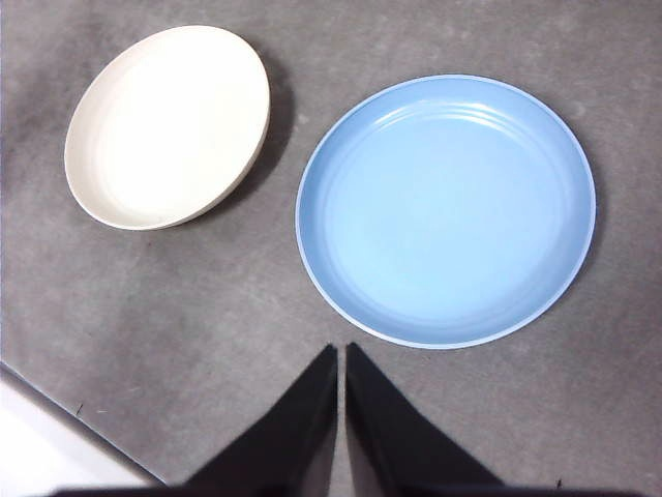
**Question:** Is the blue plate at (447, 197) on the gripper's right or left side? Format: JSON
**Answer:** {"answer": "right"}

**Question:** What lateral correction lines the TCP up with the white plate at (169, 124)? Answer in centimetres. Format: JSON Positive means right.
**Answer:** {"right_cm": -15.7}

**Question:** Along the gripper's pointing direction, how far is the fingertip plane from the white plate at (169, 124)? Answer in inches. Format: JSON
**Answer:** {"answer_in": 13.4}

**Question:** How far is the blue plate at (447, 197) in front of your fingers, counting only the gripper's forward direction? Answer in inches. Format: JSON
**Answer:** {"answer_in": 8.9}

